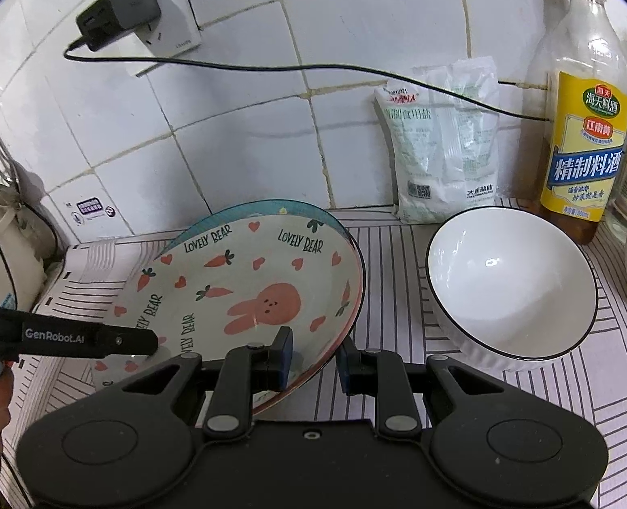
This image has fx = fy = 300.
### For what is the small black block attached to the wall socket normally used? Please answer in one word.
Charging

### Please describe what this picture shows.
A black robotic gripper is positioned before dishes decorated or rimmed in various colours, with a white plastic packet and a yellow-labelled bottle standing against a tiled wall.

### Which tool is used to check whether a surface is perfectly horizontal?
A spirit level

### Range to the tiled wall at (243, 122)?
Close to 272 millimetres.

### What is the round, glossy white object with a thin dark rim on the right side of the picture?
A white bowl

